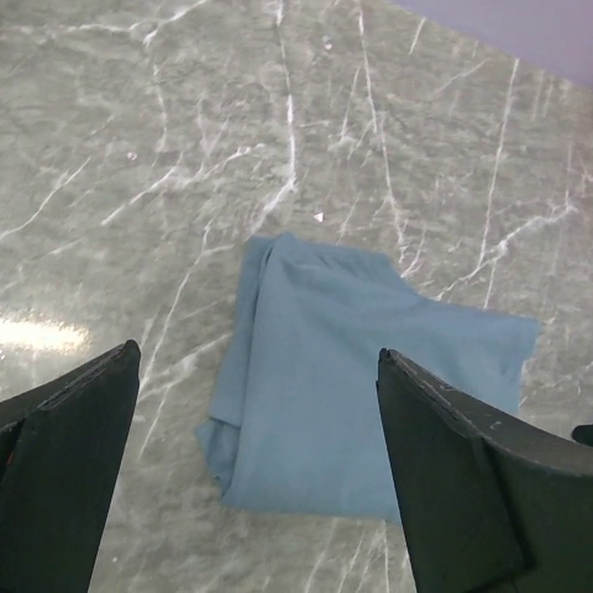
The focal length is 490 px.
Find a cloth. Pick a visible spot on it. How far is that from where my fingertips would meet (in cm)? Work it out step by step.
Where the fingertips would meet: pixel (256, 357), depth ≈ 14.9 cm
Cloth: pixel (293, 441), depth ≈ 40.9 cm
Ahead = object depth − fingertip depth = 40.9 − 14.9 = 26.0 cm
Right of the fingertips ≈ 2.0 cm
Down from the fingertips ≈ 10.2 cm
Total distance = √(ahead² + right² + down²) = √(26.0² + 2.0² + 10.2²) = 28.0 cm
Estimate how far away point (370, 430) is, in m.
0.438
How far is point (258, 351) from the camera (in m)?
0.413
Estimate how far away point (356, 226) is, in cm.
47.7
